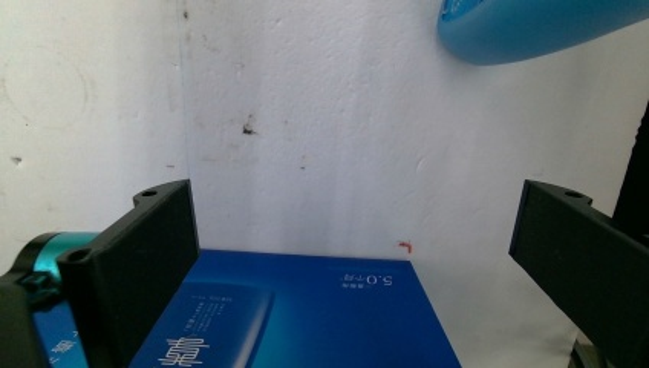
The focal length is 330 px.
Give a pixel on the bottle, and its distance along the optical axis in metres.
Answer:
[536, 26], 0.123 metres

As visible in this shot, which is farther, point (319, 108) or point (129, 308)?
point (319, 108)

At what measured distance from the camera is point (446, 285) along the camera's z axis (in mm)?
249

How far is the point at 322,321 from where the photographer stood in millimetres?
171

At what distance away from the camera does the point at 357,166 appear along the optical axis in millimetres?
223

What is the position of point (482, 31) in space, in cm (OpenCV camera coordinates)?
(7.2, -7.0, 15.1)

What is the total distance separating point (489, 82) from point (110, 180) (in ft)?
0.842

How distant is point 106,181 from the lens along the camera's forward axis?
224 mm

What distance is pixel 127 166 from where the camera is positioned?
22.1cm

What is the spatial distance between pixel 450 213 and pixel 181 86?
198mm

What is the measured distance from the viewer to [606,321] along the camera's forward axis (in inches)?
2.74

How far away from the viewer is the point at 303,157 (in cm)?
22.1

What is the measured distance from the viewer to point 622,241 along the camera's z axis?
0.066 m

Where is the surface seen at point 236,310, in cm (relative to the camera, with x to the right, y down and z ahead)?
(-4.6, 6.6, 17.3)

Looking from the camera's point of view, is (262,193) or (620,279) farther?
(262,193)

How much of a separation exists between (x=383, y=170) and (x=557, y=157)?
11.9 cm

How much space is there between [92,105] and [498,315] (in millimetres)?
325
